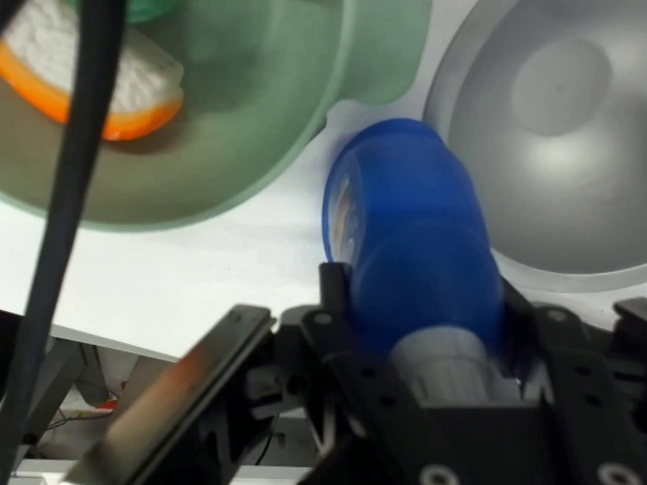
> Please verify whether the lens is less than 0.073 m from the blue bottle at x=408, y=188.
no
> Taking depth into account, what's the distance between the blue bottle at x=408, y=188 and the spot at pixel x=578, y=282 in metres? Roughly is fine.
0.12 m
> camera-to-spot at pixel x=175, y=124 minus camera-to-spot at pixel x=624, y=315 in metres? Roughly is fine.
0.04 m
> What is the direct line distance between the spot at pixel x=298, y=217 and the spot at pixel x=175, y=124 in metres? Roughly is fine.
0.08 m
